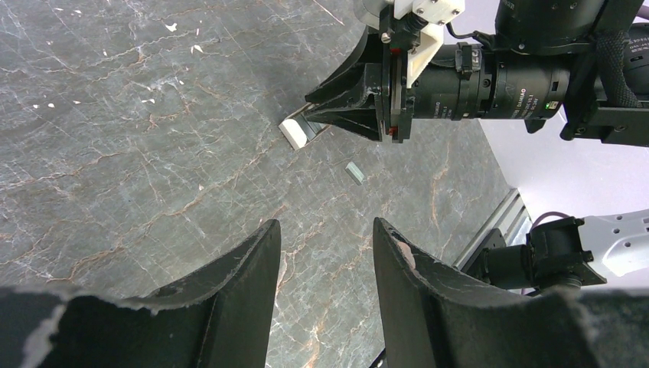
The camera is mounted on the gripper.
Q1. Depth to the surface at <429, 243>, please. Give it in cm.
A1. roughly 44.2 centimeters

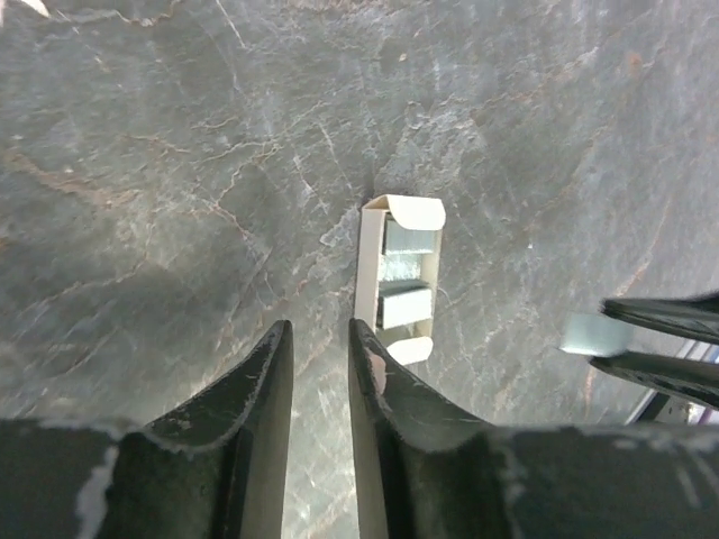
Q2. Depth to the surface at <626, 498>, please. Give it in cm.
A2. roughly 3.2 centimeters

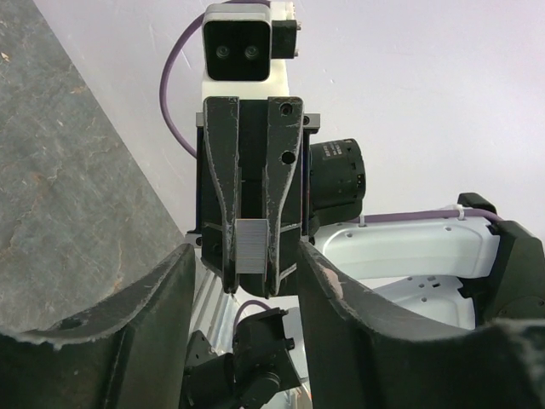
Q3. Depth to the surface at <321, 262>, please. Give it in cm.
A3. roughly 11.9 centimeters

